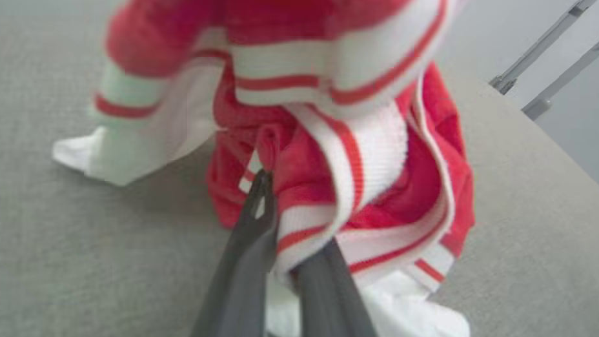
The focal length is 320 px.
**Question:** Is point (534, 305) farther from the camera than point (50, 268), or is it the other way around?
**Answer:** Point (534, 305), it's more distant.

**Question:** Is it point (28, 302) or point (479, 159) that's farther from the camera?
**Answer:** Looks like point (479, 159).

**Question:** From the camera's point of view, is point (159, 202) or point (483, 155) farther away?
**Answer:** Point (483, 155), I'd say.

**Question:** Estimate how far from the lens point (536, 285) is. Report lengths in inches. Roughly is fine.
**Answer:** About 9 inches.

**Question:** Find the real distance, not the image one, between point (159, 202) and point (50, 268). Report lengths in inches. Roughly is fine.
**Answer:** 2 inches or so.

